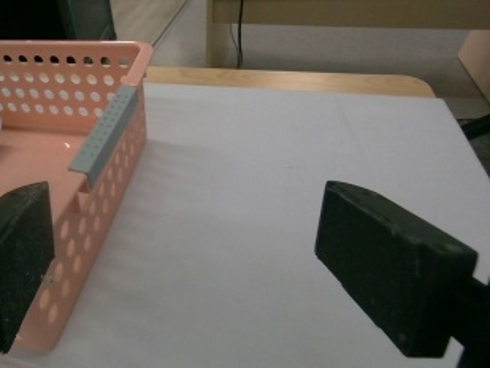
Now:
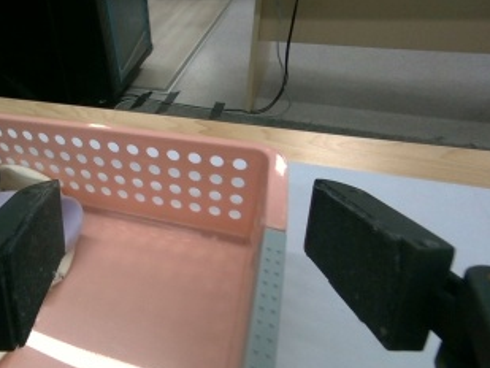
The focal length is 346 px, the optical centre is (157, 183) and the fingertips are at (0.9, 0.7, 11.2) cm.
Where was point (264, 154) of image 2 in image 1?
[137, 48]
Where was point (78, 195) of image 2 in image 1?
[3, 116]
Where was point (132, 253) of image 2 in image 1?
[45, 154]
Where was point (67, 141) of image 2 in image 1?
out of view
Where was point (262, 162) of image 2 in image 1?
[138, 56]
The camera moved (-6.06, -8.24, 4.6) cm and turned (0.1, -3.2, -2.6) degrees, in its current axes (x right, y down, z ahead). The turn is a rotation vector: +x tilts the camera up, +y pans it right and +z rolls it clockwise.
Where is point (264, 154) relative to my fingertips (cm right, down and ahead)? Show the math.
In image 1: (137, 48)
Lens distortion: small
Without the rotation = (137, 48) rotated by (-0.1, 3.2, 2.6) degrees = (162, 49)
Shift in y = 49 − 154 = -105 px
Pixels from centre = 49 − 183 = -134 px
Depth = (focal length × move down − pixels from centre × move ahead) ÷ shift = (346 × (-8.24) − (-134) × 4.6) ÷ (-105) = (-2851.04 − (-616.4)) ÷ (-105) = -2234.64 ÷ (-105) = 21.3 cm
Right of the camera = (x − centre x) × depth ÷ focal length = (264 − 157) × 21.3 ÷ 346 = 6.6 cm
Down from the camera = (y − centre y) × depth ÷ focal length = (154 − 183) × 21.3 ÷ 346 = -1.8 cm
From the fingertips = (right, down, depth) − fingertips = (6.6, -1.8, 21.3) − (0.9, 0.7, 11.2) = (5.7, -2.5, 10.1) cm
Between the fingers? no
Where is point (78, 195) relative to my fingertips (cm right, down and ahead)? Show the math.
In image 1: (3, 116)
Lens distortion: small
Without the rotation = (3, 116) rotated by (-0.1, 3.2, 2.6) degrees = (29, 112)
Shift in y = 112 − 195 = -83 px
Pixels from centre = 112 − 183 = -71 px
Depth = (focal length × move down − pixels from centre × move ahead) ÷ shift = (346 × (-8.24) − (-71) × 4.6) ÷ (-83) = (-2851.04 − (-326.6)) ÷ (-83) = -2524.44 ÷ (-83) = 30.4 cm
Right of the camera = (x − centre x) × depth ÷ focal length = (78 − 157) × 30.4 ÷ 346 = -6.9 cm
Down from the camera = (y − centre y) × depth ÷ focal length = (195 − 183) × 30.4 ÷ 346 = 1.1 cm
From the fingertips = (right, down, depth) − fingertips = (-6.9, 1.1, 30.4) − (0.9, 0.7, 11.2) = (-7.8, 0.4, 19.2) cm
Between the fingers? no
